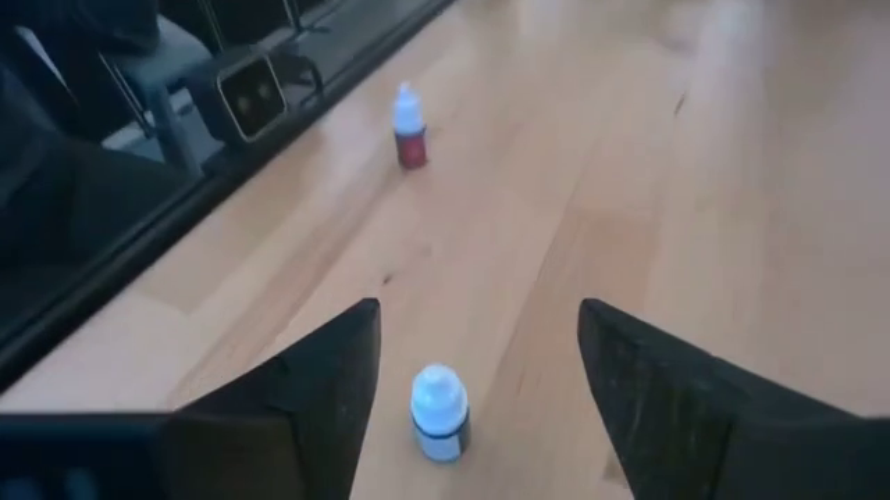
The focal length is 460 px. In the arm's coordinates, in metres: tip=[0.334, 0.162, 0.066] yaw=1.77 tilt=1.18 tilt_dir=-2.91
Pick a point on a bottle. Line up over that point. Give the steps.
Bottle: pixel (441, 411)
Going straight down, the gripper lands at: (489, 450)
Gap right in the image: about -0.014 m
Gap up in the image: about -0.002 m
Image right, in the arm's axes = (cos(yaw), sin(yaw)) = (cos(1.77), sin(1.77)) = (-0.198, 0.980)
Image up, in the arm's axes = (-sin(yaw), cos(yaw)) = (-0.980, -0.198)
Move = gap right * image right + gap up * image up = -0.014 * (-0.198, 0.980) + (-0.002) * (-0.980, -0.198) = (0.005, -0.013) m
Goal = tip + move = (0.334, 0.162) + (0.005, -0.013) = (0.339, 0.149) m
Length of the move = sqrt(0.005^2 + (-0.013)^2) = 0.014 m
Already lined up (within 0.02 m)? 0.014 < 0.02, so yes
